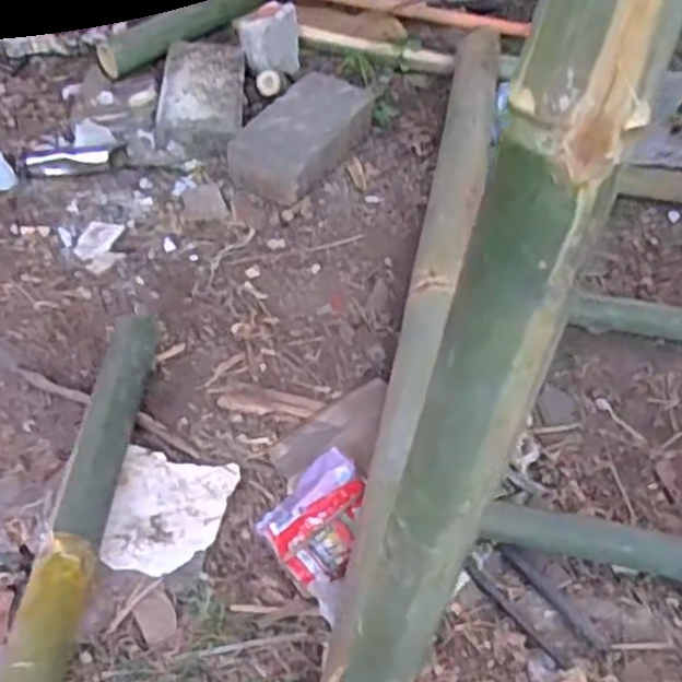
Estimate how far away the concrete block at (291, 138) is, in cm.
102.1
